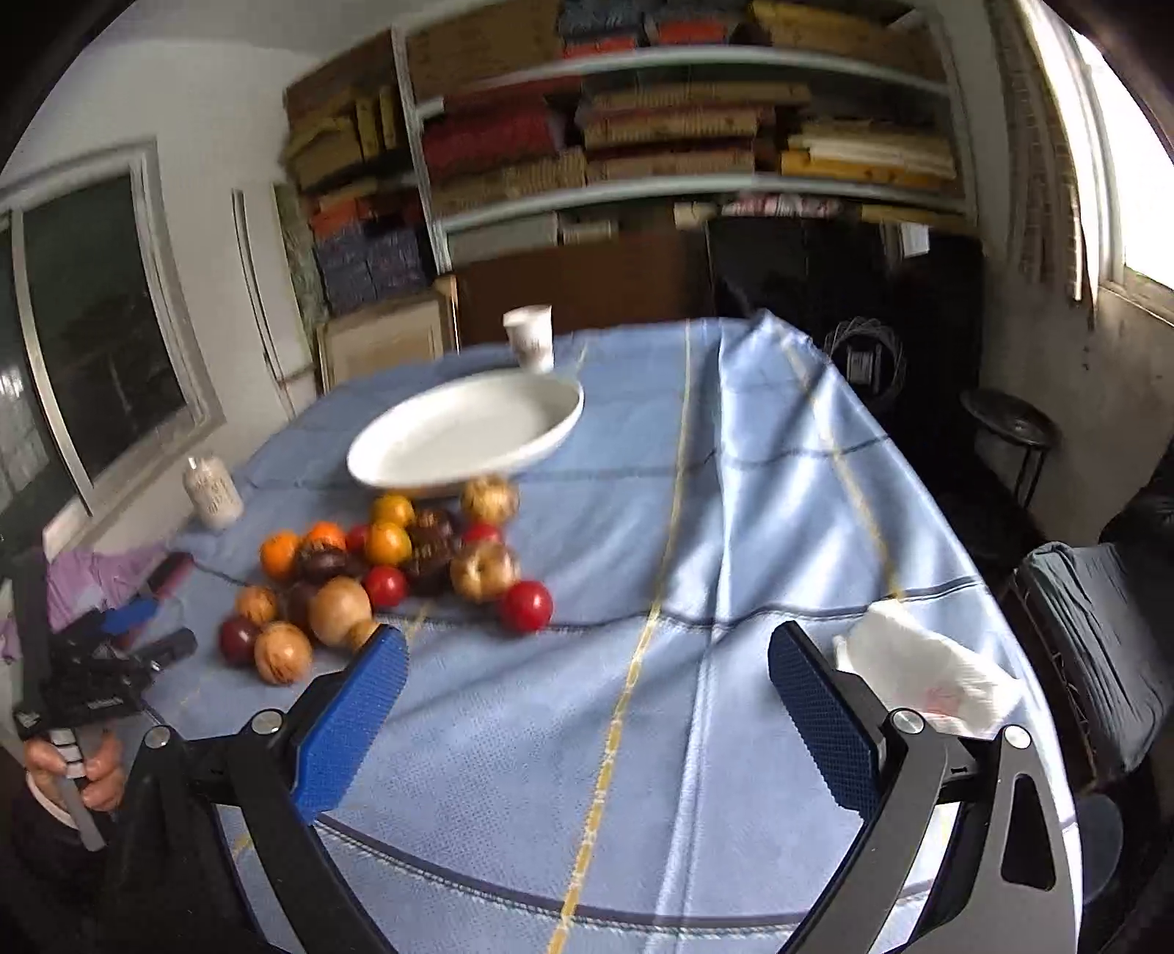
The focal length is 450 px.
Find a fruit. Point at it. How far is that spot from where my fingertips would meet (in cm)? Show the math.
Where the fingertips would meet: at (594, 625), depth ≈ 12.9 cm
Fruit: at (527, 607), depth ≈ 24.8 cm
Forward = object depth − fingertip depth = 24.8 − 12.9 = 11.9 cm
Right of the fingertips ≈ -3.6 cm
Down from the fingertips ≈ 2.4 cm
Total distance = √(forward² + right² + down²) = √(11.9² + (-3.6)² + 2.4²) = 12.7 cm
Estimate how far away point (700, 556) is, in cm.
27.2
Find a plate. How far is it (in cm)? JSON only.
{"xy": [495, 422], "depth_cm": 50.4}
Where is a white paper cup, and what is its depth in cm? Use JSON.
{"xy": [527, 326], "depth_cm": 61.5}
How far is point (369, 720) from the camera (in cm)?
8.3
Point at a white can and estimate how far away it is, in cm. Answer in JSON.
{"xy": [213, 494], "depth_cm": 41.3}
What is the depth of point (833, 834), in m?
0.129
